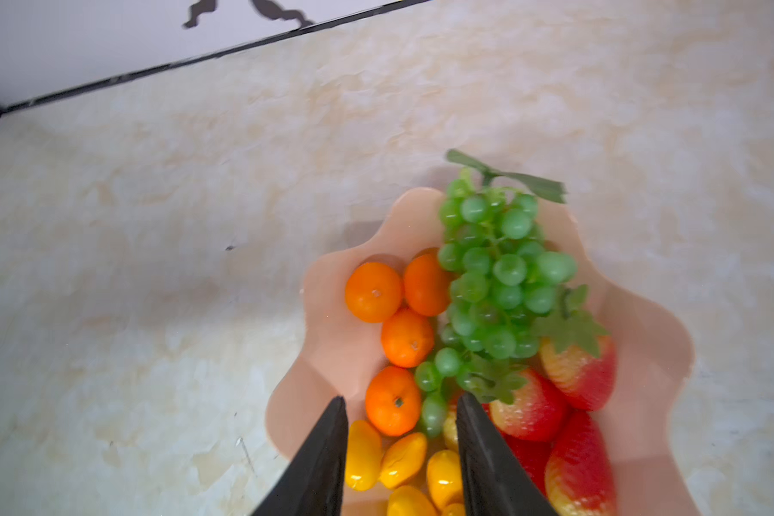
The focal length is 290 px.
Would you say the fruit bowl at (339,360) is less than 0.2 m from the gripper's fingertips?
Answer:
Yes
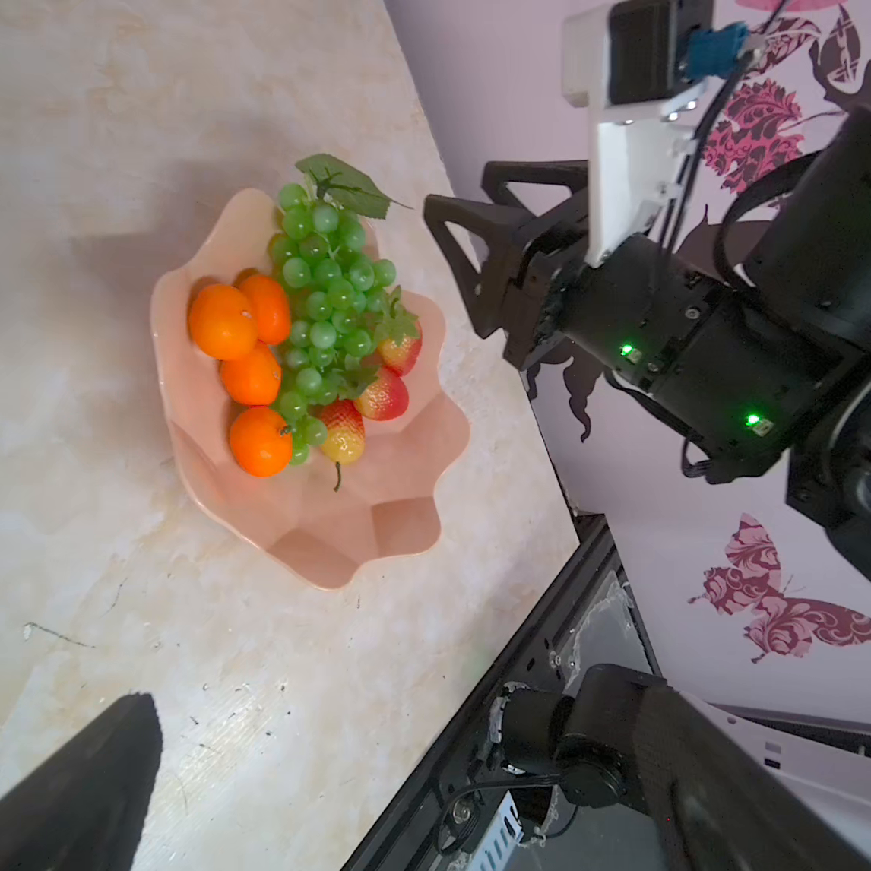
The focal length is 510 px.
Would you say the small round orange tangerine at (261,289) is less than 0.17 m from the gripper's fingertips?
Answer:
No
